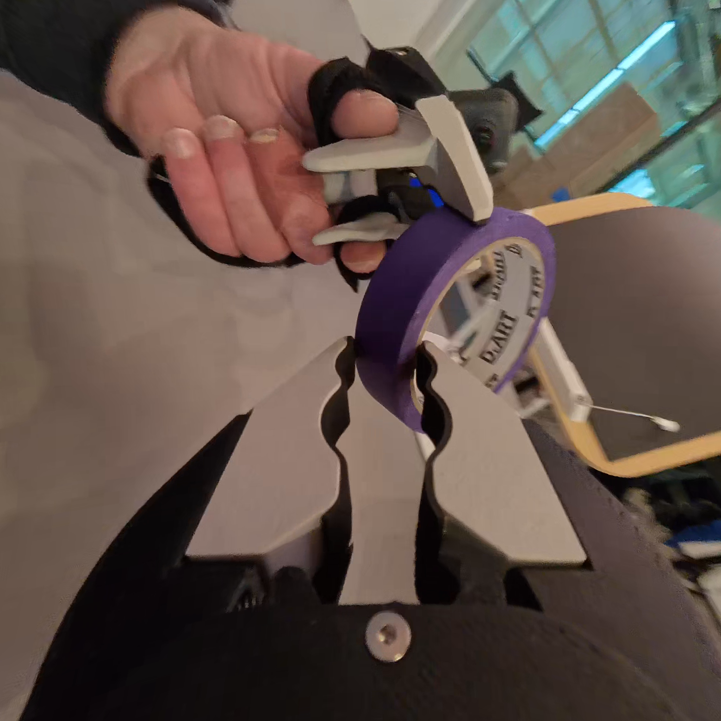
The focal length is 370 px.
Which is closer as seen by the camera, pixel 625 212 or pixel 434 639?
pixel 434 639

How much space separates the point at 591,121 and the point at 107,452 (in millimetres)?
4437

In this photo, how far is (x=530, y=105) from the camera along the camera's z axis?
267.7cm

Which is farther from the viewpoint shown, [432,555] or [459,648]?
[432,555]

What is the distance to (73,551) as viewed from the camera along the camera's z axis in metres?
0.201

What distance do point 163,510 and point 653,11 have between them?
7146mm

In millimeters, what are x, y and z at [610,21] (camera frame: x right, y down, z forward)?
(3090, -4116, 4595)

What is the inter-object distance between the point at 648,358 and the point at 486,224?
35.8 cm

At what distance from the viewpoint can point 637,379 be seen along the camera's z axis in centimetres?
35.6

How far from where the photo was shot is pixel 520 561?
5.9 centimetres

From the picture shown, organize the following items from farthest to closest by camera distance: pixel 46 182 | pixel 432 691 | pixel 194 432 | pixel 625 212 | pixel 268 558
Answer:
1. pixel 625 212
2. pixel 46 182
3. pixel 194 432
4. pixel 268 558
5. pixel 432 691

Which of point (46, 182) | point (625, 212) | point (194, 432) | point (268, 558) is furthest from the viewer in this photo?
point (625, 212)

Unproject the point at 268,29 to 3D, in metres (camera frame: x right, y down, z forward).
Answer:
(-0.180, -0.669, 0.818)

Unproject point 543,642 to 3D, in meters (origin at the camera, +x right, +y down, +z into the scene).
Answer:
(0.024, 0.037, 0.045)

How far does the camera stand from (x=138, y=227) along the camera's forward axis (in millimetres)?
340

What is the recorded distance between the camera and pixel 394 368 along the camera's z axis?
12.7 centimetres

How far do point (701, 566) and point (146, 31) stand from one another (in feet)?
6.896

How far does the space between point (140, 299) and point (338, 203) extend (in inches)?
7.70

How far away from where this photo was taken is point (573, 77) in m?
5.022

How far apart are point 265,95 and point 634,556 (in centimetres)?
20.9

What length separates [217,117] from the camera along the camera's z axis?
171 mm

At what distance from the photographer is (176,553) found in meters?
0.064

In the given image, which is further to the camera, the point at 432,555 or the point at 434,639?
the point at 432,555
